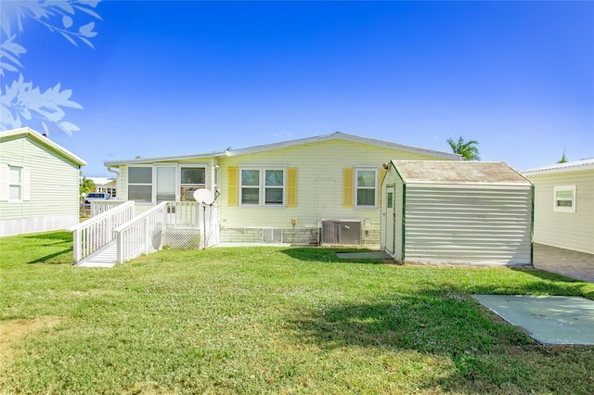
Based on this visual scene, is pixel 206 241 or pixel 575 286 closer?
pixel 575 286

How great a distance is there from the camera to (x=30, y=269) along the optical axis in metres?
7.04

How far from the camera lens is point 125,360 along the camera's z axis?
310cm

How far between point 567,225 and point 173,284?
12.5 metres

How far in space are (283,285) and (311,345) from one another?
2421 mm

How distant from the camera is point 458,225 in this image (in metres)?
8.12

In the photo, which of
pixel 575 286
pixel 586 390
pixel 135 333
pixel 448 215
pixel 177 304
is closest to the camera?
pixel 586 390

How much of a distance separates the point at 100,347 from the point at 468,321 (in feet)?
14.1

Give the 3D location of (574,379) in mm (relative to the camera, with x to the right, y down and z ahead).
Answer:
(2415, 1590, 2865)

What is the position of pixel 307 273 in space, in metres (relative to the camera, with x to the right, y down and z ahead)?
(0.22, 1.59, 6.89)

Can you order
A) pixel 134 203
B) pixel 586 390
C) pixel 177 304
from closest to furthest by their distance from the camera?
pixel 586 390 → pixel 177 304 → pixel 134 203

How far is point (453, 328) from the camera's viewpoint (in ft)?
13.0

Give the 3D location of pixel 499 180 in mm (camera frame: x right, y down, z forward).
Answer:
(5086, -431, 8242)

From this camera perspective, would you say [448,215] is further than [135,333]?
Yes

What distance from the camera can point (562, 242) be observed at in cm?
1130

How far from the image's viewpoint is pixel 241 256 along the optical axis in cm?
875

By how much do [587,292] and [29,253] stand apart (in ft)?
42.0

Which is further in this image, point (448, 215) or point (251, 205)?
point (251, 205)

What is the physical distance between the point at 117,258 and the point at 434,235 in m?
7.66

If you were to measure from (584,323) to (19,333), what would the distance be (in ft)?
22.7

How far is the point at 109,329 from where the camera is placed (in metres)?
3.83

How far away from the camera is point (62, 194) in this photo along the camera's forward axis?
16469 mm

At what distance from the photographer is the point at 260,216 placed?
38.9 ft
